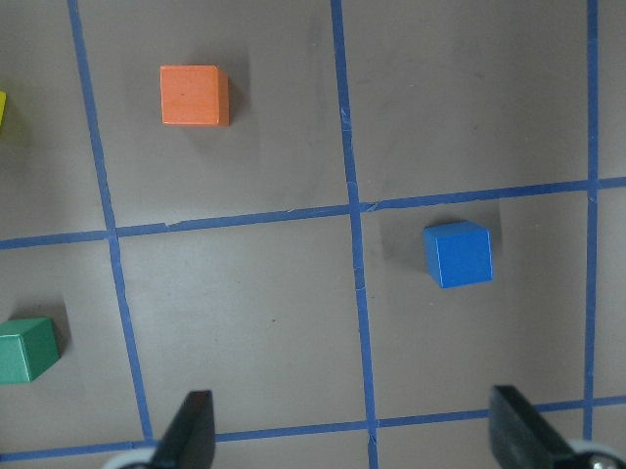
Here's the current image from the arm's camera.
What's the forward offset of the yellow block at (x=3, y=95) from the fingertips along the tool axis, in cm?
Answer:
28.4
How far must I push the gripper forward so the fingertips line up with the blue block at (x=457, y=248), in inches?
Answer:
10.0
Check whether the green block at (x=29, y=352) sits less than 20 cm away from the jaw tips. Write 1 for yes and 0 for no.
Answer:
0
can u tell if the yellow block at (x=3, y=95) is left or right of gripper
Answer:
left
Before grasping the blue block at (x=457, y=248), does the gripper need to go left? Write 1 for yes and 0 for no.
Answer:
0
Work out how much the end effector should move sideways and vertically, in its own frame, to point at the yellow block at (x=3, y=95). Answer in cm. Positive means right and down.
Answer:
(-30.7, -15.9)
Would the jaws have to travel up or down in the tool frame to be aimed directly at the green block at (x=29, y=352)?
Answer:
down
